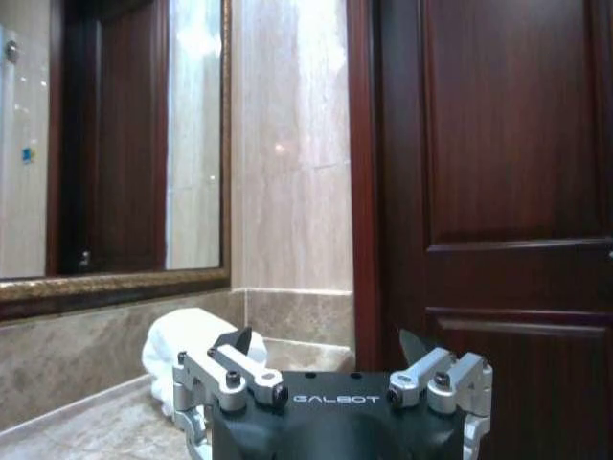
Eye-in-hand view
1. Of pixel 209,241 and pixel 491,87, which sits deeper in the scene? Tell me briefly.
Pixel 209,241.
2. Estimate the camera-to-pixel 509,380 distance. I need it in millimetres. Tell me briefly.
816 mm from the camera.
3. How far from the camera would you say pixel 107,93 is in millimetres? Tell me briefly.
It's 1566 mm away.
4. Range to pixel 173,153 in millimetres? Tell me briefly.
The camera is 1225 mm from pixel 173,153.
